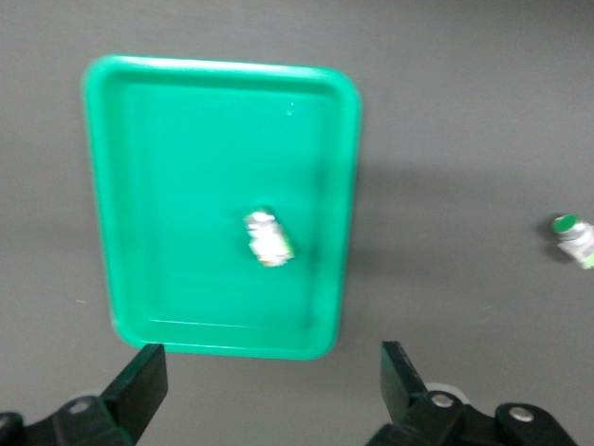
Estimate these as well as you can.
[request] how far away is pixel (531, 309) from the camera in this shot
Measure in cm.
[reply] 45.2 cm.
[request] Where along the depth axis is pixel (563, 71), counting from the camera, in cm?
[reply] 36.2 cm or so.
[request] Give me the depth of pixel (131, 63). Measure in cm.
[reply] It's about 34.6 cm away.
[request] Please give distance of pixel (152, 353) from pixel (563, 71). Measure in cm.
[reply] They're about 43.7 cm apart.
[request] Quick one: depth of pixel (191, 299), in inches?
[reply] Pixel (191, 299) sits about 17.9 in away.
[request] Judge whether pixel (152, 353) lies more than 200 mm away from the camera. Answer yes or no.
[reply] no
